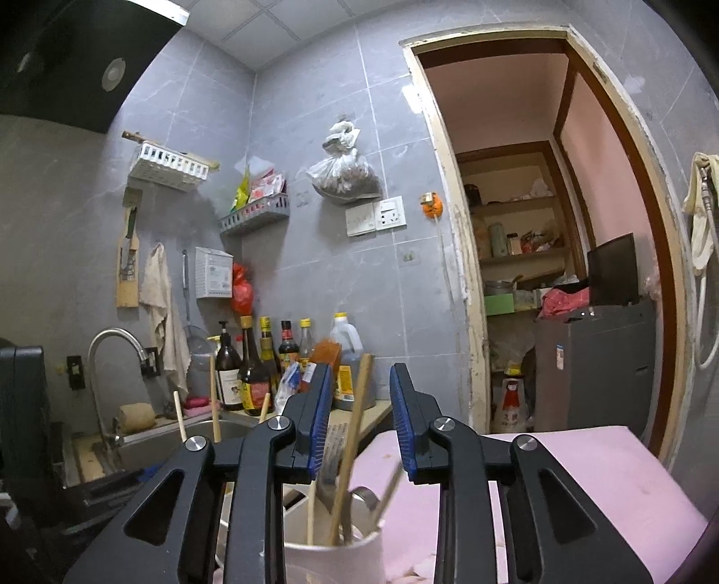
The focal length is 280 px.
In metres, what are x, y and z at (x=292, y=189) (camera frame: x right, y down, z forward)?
(-0.219, -0.375, 0.874)

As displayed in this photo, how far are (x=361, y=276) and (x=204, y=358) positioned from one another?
0.535 meters

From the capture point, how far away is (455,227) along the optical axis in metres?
0.656

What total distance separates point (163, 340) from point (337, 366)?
481 millimetres

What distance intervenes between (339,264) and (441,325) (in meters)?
0.332

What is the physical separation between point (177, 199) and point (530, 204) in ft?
6.797

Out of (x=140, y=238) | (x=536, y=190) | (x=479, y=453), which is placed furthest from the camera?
(x=536, y=190)

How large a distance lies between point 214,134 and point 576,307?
1946 millimetres

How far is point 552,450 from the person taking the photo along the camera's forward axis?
28.6 centimetres

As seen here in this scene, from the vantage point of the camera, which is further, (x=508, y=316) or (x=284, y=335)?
(x=508, y=316)

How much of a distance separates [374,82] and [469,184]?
1322mm

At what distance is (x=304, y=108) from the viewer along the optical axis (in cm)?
87.1

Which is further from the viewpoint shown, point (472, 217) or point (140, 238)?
point (472, 217)

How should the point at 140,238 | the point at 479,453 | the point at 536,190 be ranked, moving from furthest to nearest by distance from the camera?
the point at 536,190 → the point at 140,238 → the point at 479,453

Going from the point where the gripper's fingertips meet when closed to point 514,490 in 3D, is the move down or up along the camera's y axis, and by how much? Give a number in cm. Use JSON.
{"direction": "down", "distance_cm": 2.1}

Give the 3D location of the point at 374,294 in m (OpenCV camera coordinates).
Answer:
(0.048, -0.016, 0.740)

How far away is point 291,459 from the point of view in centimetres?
7.5

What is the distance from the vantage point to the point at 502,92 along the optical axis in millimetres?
1300

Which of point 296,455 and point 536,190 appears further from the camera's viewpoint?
point 536,190

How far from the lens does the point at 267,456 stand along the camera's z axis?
0.070m

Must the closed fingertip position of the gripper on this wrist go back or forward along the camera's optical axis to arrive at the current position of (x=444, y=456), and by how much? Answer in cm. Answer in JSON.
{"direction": "back", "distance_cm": 5.4}

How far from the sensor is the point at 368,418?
1.963 feet

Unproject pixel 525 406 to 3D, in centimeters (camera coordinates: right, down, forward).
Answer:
(98.9, 62.6, 131.2)

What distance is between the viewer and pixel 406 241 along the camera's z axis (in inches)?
27.70

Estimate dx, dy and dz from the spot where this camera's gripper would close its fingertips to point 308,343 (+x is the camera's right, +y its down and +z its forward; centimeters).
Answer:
(-14.5, 9.2, 67.6)

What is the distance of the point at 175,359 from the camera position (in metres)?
0.616

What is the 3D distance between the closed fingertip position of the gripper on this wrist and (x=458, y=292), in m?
0.583
